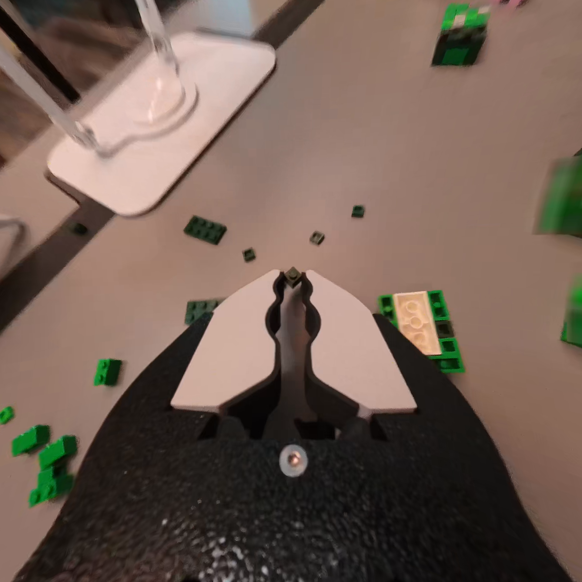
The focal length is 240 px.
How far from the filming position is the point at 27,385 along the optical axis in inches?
6.70

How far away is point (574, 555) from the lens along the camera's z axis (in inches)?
3.76

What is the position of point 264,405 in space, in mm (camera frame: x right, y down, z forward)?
(-8, 34, 72)

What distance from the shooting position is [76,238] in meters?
0.214

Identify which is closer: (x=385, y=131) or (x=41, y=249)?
(x=385, y=131)

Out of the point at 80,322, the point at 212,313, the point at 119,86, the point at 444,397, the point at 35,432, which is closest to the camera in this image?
the point at 444,397

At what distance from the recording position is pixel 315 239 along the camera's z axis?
0.167 meters

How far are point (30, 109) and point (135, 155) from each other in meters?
2.614

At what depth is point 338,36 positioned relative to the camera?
24.4 centimetres

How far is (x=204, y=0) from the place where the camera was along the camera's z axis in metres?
0.327

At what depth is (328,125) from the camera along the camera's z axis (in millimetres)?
205

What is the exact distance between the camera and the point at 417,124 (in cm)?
18.8

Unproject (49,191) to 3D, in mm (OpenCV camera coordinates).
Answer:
(-242, -100, 244)

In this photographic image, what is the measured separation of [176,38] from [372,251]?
0.365m

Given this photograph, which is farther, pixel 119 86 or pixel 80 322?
pixel 119 86

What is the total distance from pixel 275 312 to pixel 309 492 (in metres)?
0.063

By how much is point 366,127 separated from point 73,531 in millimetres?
252
